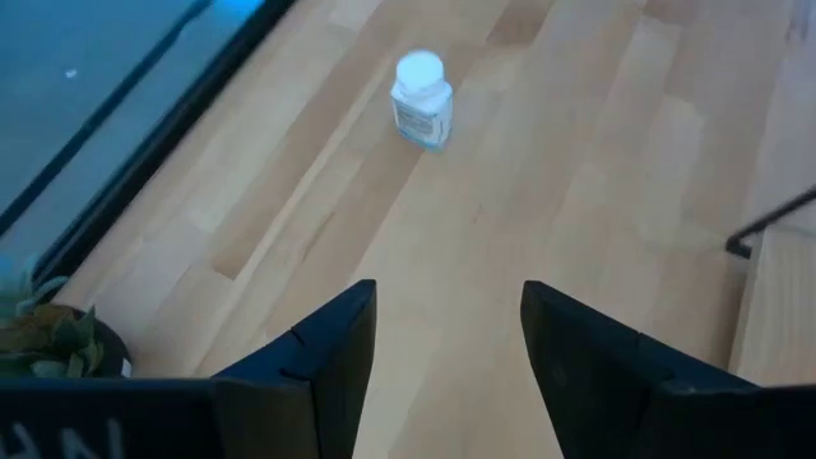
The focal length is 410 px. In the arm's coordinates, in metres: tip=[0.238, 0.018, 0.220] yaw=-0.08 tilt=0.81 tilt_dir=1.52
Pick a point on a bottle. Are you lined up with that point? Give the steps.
Bottle: pixel (421, 89)
Spot straight below the gripper: (436, 391)
Gap right in the picture: about -0.008 m
Gap up in the picture: about 0.222 m
Picture right, in the arm's axes = (cos(yaw), sin(yaw)) = (cos(-0.08), sin(-0.08)) = (0.997, -0.080)
Picture up, in the arm's axes = (-sin(yaw), cos(yaw)) = (0.080, 0.997)
Move = gap right * picture right + gap up * picture up = -0.008 * (0.997, -0.080) + 0.222 * (0.080, 0.997) = (0.010, 0.222) m
Goal = tip + move = (0.238, 0.018) + (0.010, 0.222) = (0.248, 0.240) m
Distance to move = sqrt(0.010^2 + 0.222^2) = 0.222 m
Lined up (within 0.02 m)? 0.222 >= 0.02, so no
